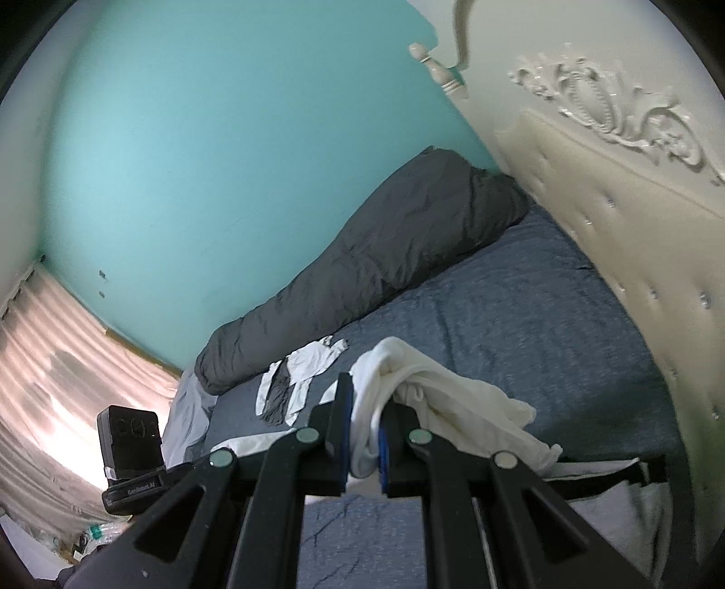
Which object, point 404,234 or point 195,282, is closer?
point 404,234

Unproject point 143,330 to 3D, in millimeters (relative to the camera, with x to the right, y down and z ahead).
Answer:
(-1796, 164, 1759)

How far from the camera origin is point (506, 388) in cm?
49.9

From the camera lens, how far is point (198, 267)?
1.300 meters

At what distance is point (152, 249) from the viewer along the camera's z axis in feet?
3.966

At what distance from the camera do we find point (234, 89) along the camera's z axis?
0.675 m

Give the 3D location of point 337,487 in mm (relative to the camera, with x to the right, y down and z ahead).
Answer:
(-7, 51, 69)

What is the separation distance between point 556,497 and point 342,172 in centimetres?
106.2

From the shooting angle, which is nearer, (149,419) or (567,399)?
(149,419)

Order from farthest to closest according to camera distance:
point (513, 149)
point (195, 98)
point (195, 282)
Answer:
point (195, 282) > point (195, 98) > point (513, 149)

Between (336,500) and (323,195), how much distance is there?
3.403ft

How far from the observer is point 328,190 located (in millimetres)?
994

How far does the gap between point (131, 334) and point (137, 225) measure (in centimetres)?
129.9

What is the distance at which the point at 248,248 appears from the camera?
1.201 m

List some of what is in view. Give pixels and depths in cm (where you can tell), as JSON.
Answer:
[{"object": "white garment", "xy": [453, 408]}, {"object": "dark grey duvet", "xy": [363, 254], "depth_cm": 89.6}, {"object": "curtain", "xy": [68, 363]}, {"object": "teal wall", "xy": [227, 159], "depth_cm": 88.6}]

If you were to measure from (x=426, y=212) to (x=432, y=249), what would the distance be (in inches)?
4.17

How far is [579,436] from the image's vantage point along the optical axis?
32.1 centimetres

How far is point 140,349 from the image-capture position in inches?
76.22
